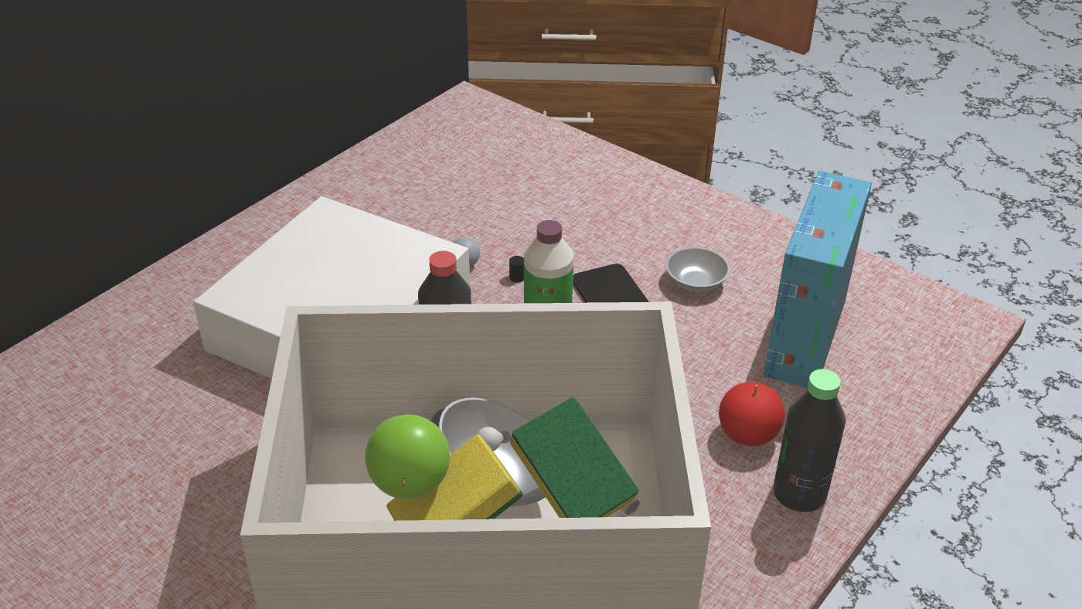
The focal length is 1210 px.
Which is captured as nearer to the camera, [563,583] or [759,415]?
[563,583]

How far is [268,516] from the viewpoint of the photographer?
42.39 inches

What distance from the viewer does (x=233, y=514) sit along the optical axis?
1255 millimetres

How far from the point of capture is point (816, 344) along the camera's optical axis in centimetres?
136.3

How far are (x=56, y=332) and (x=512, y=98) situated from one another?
1.424 m

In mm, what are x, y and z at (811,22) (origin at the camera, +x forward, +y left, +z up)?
(3397, -761, 793)

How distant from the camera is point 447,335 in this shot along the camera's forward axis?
4.149ft

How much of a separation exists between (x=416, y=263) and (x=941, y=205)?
182.7cm

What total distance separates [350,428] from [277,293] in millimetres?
190

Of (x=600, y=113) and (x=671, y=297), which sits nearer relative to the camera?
(x=671, y=297)

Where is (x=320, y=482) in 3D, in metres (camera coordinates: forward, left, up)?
(1.285, 0.235, -0.190)

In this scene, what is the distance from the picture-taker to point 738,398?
1306mm

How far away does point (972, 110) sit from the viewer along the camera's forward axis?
127.34 inches

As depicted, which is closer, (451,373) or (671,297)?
(451,373)

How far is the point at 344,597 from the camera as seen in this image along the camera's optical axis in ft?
3.541

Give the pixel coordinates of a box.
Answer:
[816,277]

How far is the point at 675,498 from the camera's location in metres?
1.153

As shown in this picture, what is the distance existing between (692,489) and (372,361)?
397 mm
